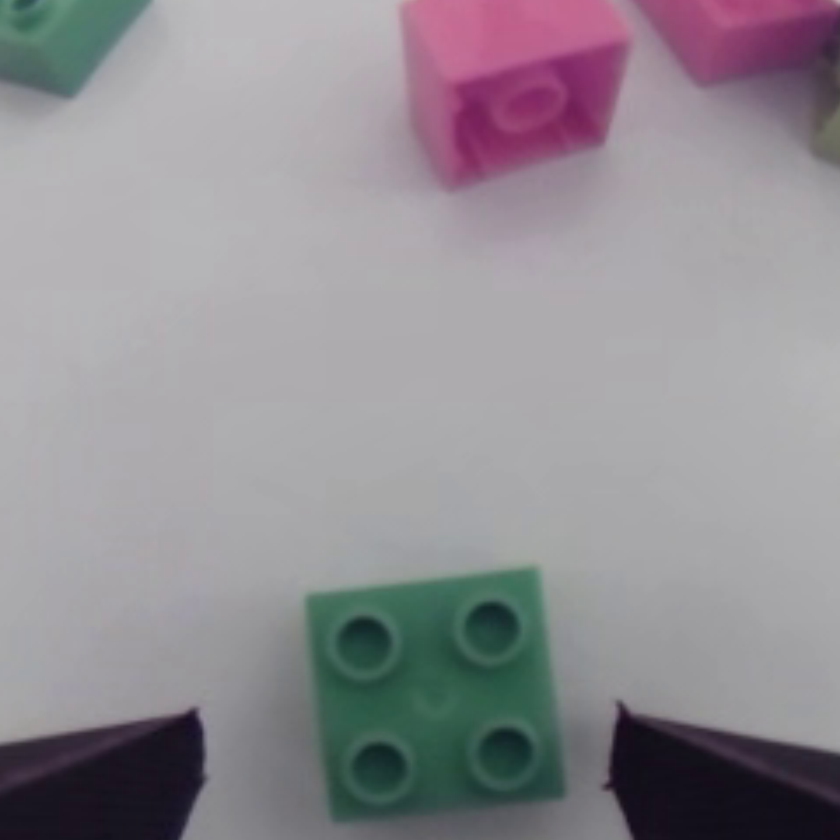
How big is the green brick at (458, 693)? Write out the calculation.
True span ≈ 3.1 cm
Opposite edges: (316, 710), (552, 683)
Apparent span = √((552 - 316)² + (710 - 683)²) = 238 px
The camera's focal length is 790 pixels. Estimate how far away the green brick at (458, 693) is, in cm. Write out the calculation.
Distance from the camera = focal length × true span / apparent span = 790 × 3.1 / 238 = 10.3 cm
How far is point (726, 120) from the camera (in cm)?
13.0
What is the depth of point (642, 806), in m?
0.095
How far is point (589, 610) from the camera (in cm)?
12.1
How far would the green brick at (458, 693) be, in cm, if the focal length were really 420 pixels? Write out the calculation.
Distance from the camera = focal length × true span / apparent span = 420 × 3.1 / 238 = 5.5 cm
